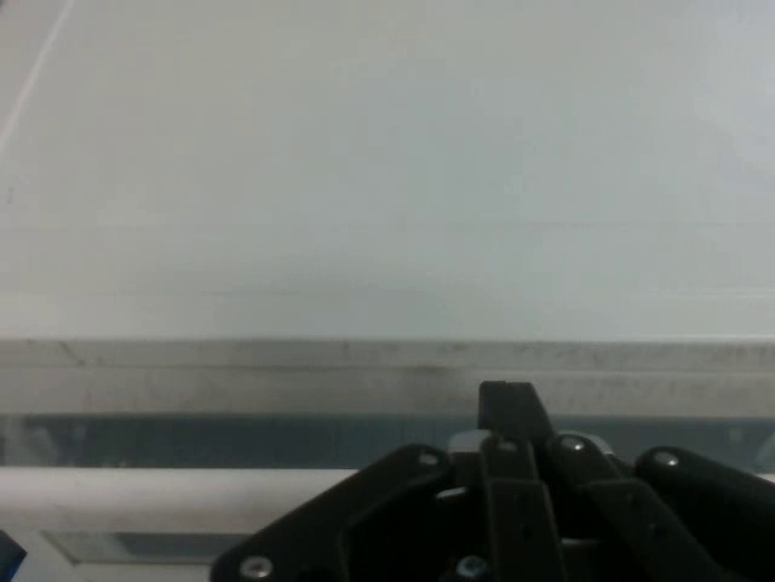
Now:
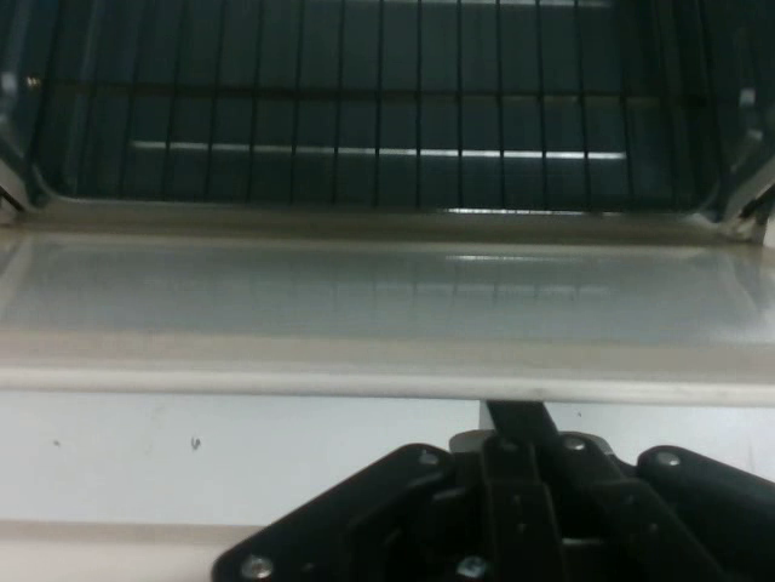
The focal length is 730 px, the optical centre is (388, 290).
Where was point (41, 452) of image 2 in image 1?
out of view
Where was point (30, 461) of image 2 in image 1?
out of view
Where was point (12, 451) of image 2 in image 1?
out of view
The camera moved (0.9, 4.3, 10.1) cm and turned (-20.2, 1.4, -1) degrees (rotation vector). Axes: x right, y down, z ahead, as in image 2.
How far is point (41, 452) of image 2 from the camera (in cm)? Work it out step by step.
Match in image 1: out of view, so can't triangulate
Depth ≈ 39.2 cm
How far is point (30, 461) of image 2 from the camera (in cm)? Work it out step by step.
Match in image 1: out of view, so can't triangulate
Depth ≈ 39.0 cm
